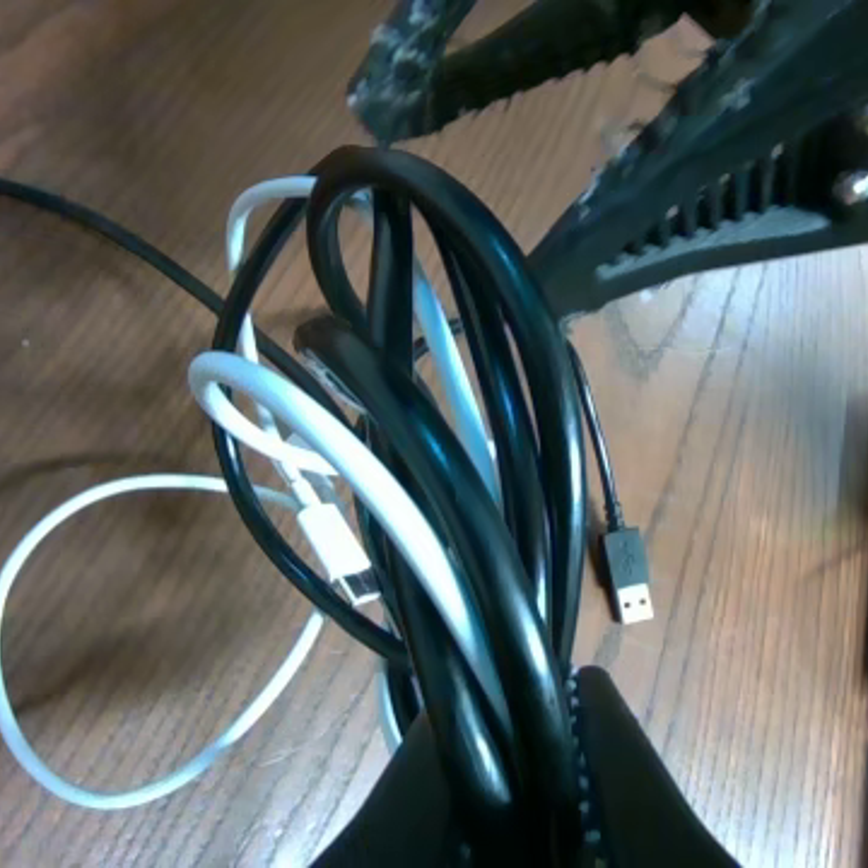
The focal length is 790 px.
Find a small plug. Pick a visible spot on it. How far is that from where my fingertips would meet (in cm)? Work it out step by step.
Where the fingertips would meet: pixel (520, 712), depth: about 9.5 cm
Small plug: pixel (628, 565), depth: about 28.6 cm
Forward = object depth - fingertip depth = 28.6 - 9.5 = 19.1 cm
Right of the fingertips: about 3.7 cm
Down from the fingertips: about 1.4 cm
Total distance = sqrt(forward^2 + right^2 + down^2) = sqrt(19.1^2 + 3.7^2 + 1.4^2) = 19.5 cm
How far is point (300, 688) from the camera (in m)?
0.215
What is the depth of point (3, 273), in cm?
20.7
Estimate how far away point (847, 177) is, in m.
0.131
